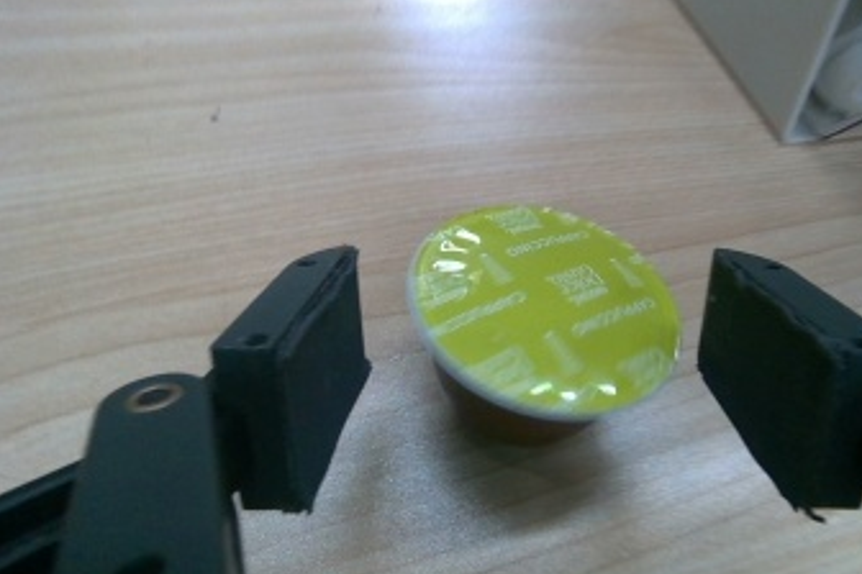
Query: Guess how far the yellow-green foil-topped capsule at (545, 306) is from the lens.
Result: About 10.3 centimeters
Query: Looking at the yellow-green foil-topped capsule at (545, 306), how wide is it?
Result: About 4.1 centimeters
